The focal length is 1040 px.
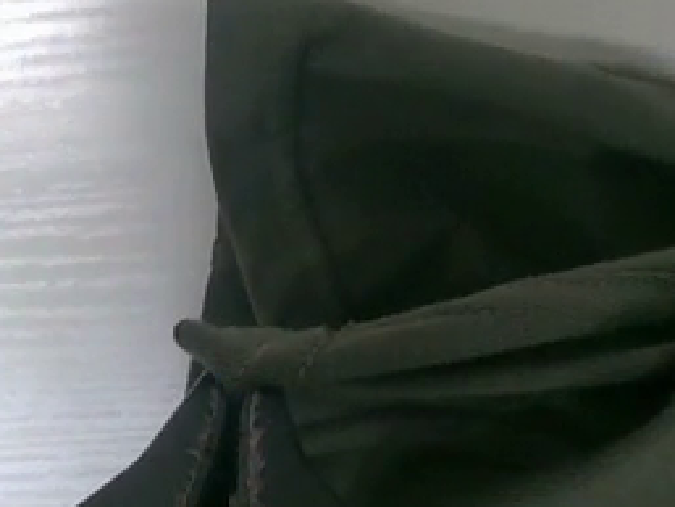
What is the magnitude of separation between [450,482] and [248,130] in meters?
0.08

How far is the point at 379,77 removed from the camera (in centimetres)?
20.2

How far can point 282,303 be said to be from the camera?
0.689ft

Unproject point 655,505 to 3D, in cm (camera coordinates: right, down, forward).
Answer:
(6.4, 5.1, 21.1)

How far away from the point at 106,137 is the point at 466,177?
76 millimetres

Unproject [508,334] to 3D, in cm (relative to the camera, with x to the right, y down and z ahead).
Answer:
(3.2, 1.6, 19.8)

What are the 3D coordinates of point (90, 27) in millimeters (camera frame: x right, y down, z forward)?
(-51, -46, 208)

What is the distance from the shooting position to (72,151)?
21.5cm

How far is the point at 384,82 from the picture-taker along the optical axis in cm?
20.2

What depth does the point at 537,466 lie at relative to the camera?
0.696 ft

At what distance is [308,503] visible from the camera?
9.4 cm

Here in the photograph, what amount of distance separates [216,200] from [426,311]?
0.180 ft

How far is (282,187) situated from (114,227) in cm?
4.2

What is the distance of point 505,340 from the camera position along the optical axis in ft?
0.65

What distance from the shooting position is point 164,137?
21.7 centimetres

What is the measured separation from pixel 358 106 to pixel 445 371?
55mm

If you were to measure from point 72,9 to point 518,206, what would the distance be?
0.325ft

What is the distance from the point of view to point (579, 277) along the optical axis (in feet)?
0.65
